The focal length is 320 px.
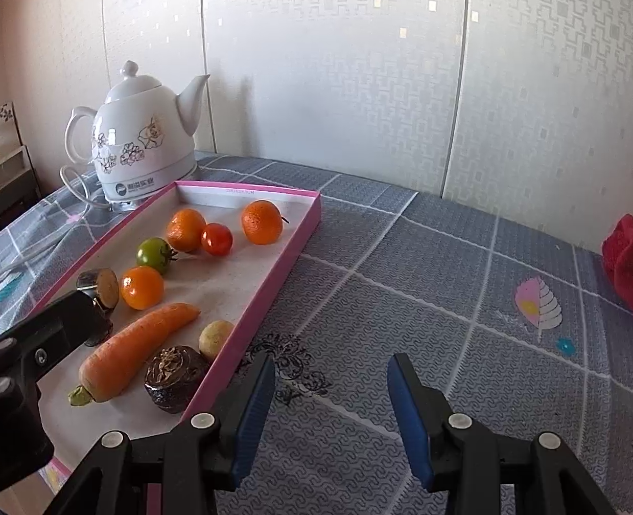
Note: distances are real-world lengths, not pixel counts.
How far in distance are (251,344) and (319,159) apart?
307mm

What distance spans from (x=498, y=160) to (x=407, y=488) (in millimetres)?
335

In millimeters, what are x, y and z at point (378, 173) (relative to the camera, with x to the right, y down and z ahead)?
(81, -112, 398)

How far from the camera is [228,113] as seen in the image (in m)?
0.465

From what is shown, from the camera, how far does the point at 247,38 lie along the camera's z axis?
1.217ft

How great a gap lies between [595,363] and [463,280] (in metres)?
0.139

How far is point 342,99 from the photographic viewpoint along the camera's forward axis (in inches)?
14.35

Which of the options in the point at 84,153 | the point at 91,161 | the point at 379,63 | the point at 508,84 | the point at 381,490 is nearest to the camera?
the point at 381,490

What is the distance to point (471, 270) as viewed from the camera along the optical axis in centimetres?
25.5

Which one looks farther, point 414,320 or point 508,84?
point 508,84

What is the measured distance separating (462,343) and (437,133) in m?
0.250

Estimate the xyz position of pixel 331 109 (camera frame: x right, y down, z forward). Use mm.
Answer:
(18, -194, 379)

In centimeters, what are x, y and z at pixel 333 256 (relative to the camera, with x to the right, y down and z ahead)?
(1.5, -0.1, 27.1)

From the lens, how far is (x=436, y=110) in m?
0.314

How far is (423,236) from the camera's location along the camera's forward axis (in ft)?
0.971

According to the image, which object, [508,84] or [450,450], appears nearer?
[450,450]

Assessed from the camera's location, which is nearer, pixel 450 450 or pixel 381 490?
pixel 450 450

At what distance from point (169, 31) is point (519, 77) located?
1.823 ft

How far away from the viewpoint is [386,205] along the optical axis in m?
0.339

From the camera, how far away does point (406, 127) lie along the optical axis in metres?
0.345

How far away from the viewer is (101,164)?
0.328 m

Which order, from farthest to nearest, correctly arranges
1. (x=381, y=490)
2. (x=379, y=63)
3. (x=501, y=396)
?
(x=379, y=63), (x=501, y=396), (x=381, y=490)

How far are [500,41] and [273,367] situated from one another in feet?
1.172
